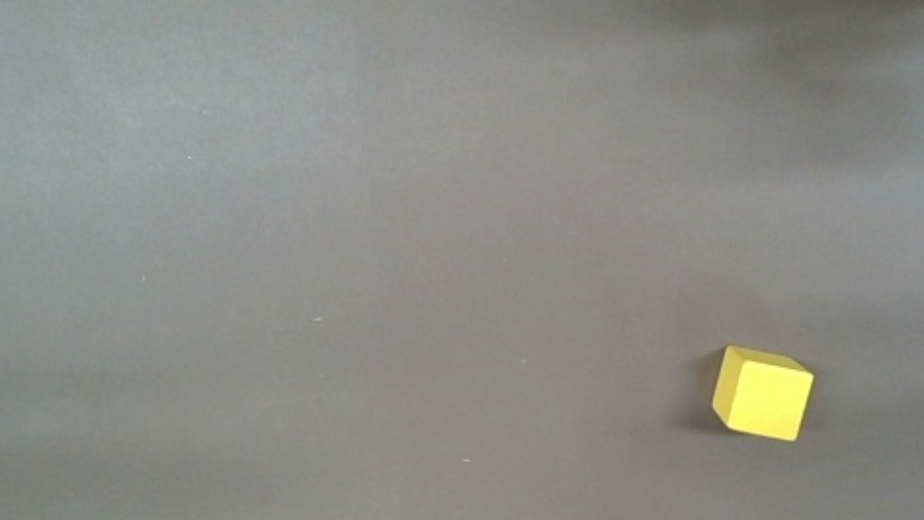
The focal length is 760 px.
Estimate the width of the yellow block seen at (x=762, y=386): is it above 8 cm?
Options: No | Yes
No
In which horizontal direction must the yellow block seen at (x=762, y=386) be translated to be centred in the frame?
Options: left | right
left
